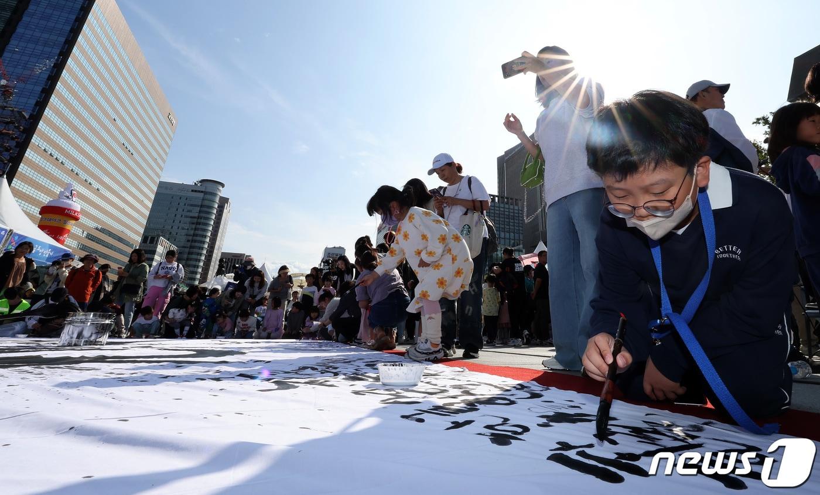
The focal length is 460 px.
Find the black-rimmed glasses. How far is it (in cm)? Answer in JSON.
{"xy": [647, 205], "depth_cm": 81.6}
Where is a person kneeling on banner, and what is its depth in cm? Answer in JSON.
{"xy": [699, 265], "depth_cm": 94.8}
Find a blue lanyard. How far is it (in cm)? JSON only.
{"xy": [690, 314], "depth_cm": 90.5}
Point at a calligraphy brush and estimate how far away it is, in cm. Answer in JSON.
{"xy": [610, 383], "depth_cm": 73.1}
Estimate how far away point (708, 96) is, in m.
1.74
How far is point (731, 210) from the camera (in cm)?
89.9
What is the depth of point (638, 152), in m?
0.82
